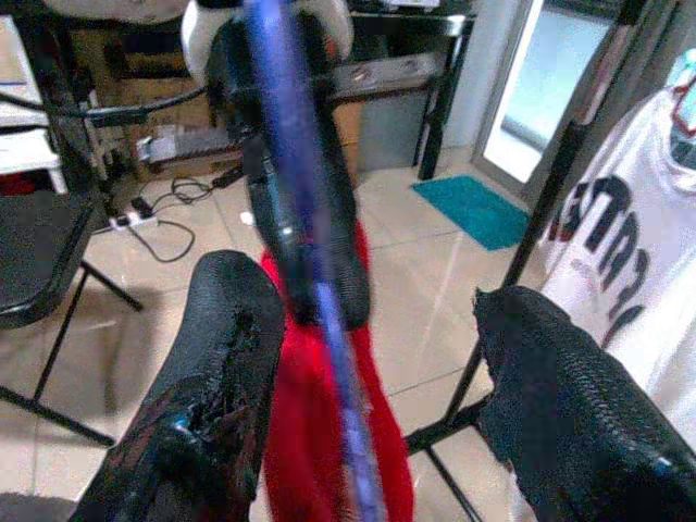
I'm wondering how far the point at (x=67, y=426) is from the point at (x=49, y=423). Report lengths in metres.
0.118 metres.
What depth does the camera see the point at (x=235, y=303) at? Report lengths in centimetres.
8.5 centimetres.
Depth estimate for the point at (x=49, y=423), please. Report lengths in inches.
37.4 inches.
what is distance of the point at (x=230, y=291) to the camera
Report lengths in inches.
3.4 inches.
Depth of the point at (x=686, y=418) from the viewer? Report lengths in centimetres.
46.0 centimetres.
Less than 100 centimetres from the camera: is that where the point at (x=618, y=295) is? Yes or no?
Yes.
